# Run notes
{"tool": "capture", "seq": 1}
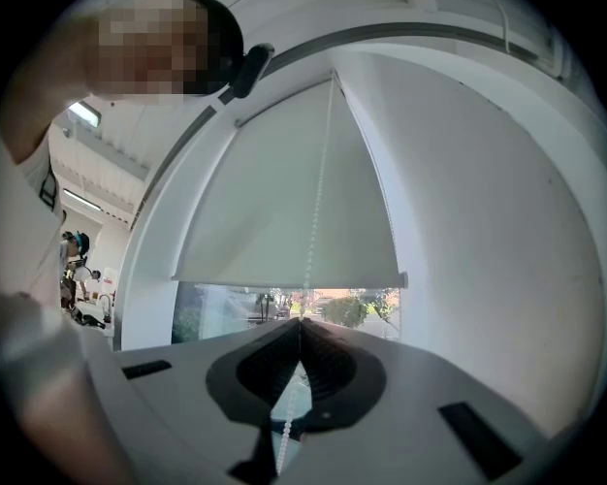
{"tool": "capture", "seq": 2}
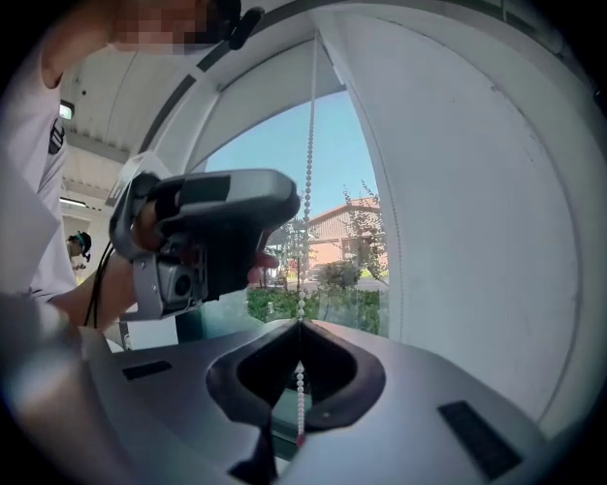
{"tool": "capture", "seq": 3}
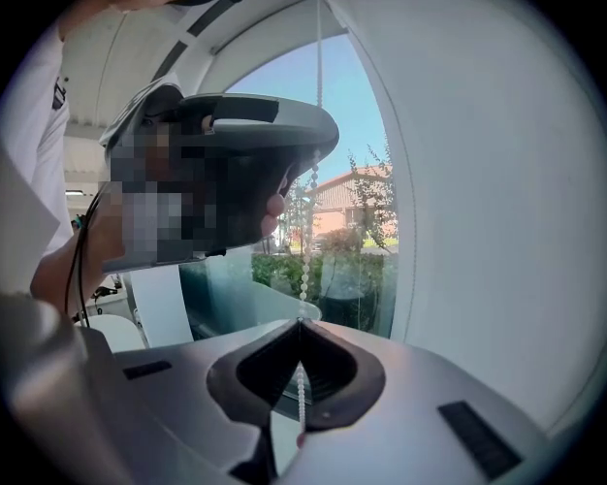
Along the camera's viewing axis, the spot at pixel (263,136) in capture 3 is 9 cm out.
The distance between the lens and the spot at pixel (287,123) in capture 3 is 9 cm.
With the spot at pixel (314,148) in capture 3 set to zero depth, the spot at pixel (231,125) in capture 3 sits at -3 cm.
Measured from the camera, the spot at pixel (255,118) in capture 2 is 39 cm away.
